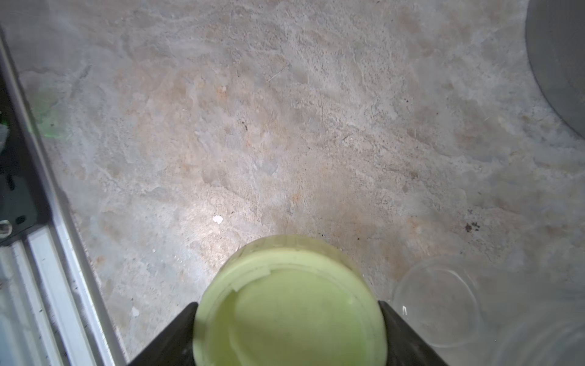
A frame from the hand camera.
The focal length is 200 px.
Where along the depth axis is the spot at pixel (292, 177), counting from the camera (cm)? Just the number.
18.7
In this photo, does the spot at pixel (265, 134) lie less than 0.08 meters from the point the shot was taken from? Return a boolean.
False
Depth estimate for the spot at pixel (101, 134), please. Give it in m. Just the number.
0.204
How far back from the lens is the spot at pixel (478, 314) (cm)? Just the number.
16.8
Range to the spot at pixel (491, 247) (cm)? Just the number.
17.1
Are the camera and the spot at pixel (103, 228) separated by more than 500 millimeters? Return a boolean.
False
